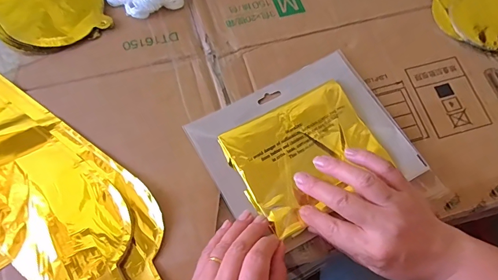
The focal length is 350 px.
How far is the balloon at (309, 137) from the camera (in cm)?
35.6
